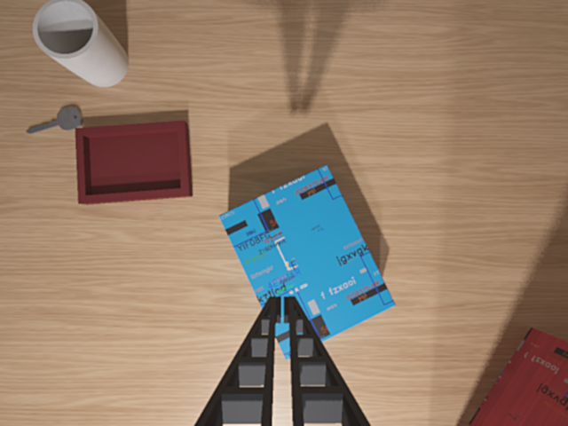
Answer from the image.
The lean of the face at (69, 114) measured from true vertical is 89°.
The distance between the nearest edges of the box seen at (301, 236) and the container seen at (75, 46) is 16.2 cm.
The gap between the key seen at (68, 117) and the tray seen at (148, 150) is 0.6 cm.
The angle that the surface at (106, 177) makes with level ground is 0°.
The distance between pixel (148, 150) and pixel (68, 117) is 8.0 cm.
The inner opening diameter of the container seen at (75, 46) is 4.3 cm.
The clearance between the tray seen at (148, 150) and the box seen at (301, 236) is 3.7 cm.
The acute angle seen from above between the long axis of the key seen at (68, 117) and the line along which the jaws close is 18°.
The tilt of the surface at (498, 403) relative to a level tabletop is 90°.
